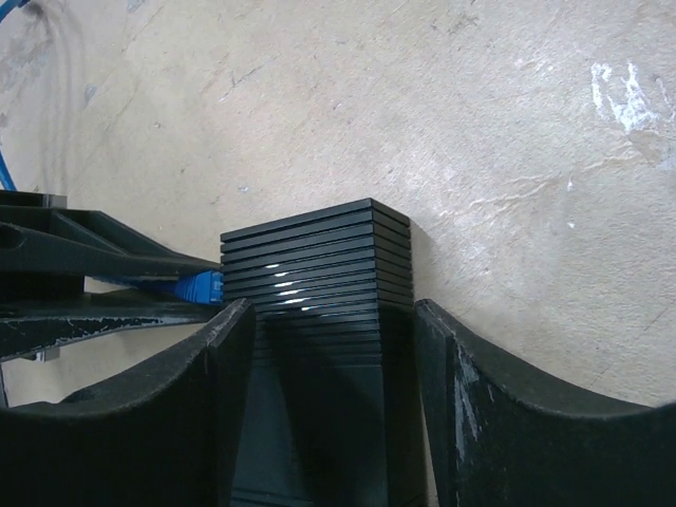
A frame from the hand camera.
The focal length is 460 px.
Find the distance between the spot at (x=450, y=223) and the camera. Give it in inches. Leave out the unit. 6.1
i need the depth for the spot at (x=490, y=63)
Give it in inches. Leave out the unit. 6.2
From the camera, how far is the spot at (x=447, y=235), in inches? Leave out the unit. 6.1
